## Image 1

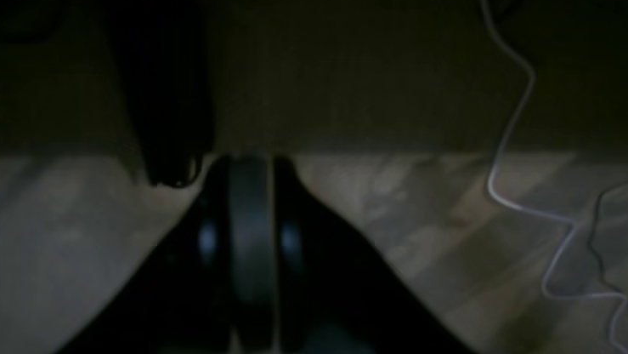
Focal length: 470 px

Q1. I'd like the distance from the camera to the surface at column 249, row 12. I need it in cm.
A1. Around 63 cm

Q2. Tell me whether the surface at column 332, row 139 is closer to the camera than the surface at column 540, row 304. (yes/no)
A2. Yes

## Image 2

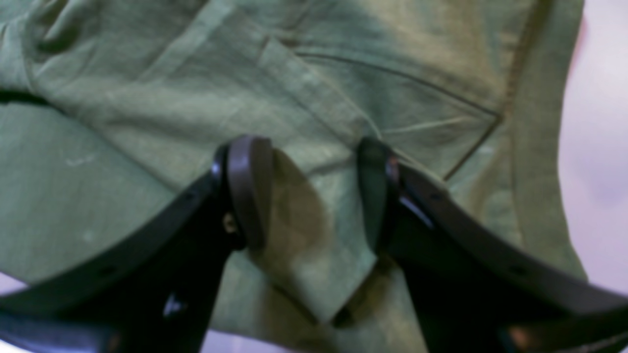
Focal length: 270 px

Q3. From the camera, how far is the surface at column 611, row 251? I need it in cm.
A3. Around 11 cm

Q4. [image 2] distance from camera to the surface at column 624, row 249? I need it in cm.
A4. Around 10 cm

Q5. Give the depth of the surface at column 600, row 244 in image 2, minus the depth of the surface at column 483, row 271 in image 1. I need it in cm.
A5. -85 cm

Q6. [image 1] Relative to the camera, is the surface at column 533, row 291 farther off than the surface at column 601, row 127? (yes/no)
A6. Yes

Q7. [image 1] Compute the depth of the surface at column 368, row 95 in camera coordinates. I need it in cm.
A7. Around 72 cm

